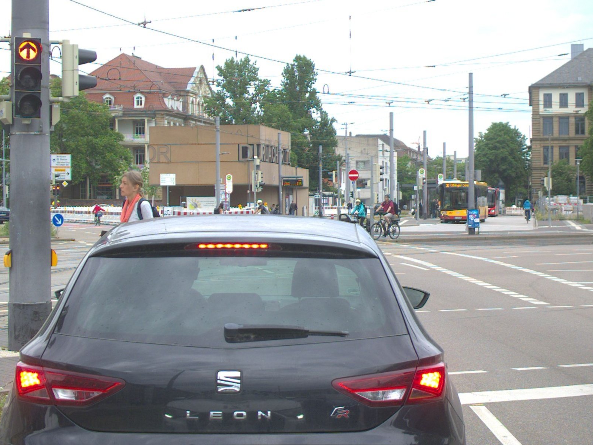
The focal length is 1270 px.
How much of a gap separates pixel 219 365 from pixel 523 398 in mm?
6407

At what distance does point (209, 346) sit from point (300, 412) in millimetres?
381

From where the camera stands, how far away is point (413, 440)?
433 centimetres

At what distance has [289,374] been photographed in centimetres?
422

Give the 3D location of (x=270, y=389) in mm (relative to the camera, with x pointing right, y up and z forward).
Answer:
(-88, -550, 4217)

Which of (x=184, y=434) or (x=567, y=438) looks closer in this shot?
(x=184, y=434)

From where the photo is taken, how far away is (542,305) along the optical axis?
20.4 metres

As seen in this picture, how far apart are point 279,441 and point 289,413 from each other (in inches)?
3.8

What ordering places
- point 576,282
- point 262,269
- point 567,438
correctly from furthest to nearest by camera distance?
point 576,282
point 567,438
point 262,269

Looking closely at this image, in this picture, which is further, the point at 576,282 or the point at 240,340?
the point at 576,282

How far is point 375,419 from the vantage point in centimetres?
434

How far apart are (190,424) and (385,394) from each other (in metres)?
0.67

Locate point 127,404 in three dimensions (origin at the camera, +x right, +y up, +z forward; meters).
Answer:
(-0.56, -0.60, 4.19)

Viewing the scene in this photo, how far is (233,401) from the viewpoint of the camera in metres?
4.16

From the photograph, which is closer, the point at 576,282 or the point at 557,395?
the point at 557,395

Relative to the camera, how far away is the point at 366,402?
4.24 metres

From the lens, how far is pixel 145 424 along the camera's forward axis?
4156mm

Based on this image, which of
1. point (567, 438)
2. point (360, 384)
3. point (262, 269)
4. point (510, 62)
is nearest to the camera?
point (360, 384)

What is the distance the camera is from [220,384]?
4166 millimetres

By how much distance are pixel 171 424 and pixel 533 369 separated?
8.37 m

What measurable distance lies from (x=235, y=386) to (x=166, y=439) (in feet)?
0.95

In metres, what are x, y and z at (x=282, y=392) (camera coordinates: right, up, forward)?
(-0.05, -0.56, 4.22)

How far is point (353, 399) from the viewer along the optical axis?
4.26m
